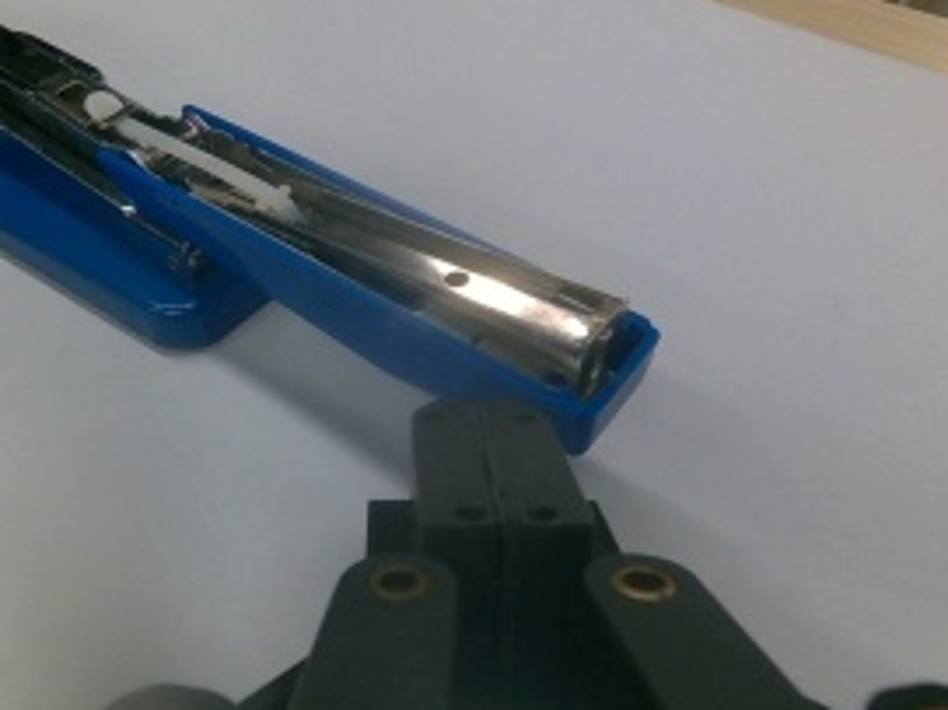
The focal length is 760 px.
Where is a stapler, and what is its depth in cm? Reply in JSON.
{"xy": [162, 211], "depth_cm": 15.4}
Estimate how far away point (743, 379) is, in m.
0.160
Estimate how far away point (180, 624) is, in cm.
12.5
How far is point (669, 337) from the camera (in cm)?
16.7
